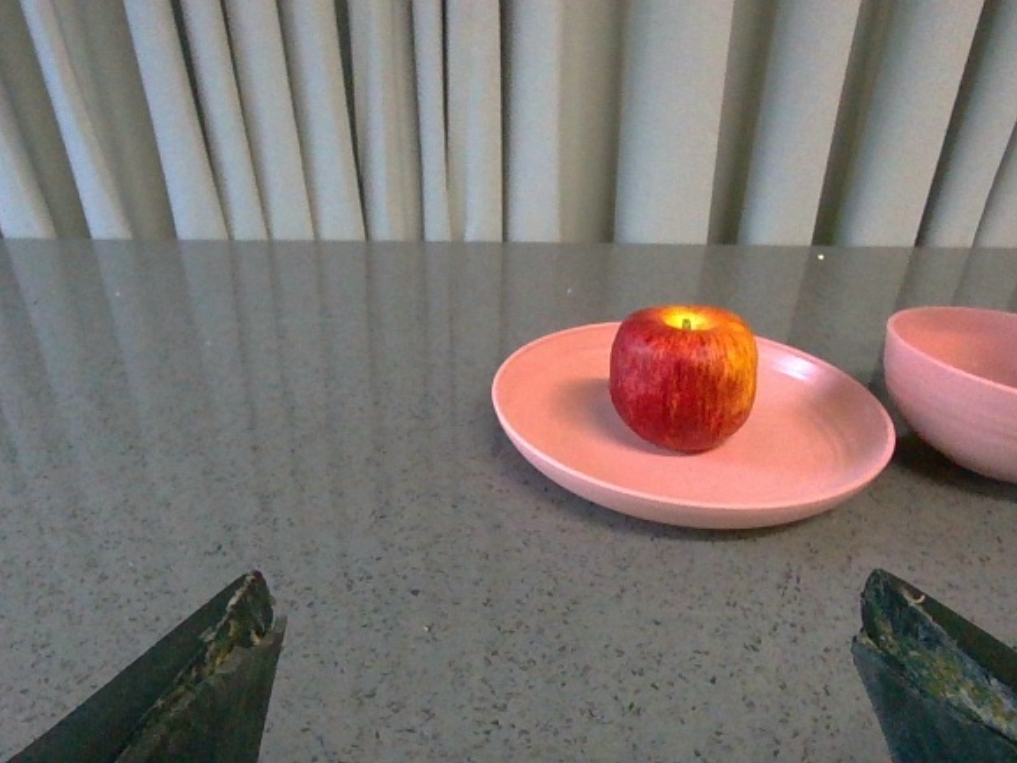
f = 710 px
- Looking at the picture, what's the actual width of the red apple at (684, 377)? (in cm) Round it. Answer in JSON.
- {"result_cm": 7}
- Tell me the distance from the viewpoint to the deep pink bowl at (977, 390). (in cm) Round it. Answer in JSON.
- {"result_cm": 30}
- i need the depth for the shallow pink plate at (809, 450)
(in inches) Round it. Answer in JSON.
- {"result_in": 14}
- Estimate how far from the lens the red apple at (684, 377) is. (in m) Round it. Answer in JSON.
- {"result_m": 0.31}
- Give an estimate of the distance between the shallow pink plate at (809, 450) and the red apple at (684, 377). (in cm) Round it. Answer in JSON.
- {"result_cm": 8}
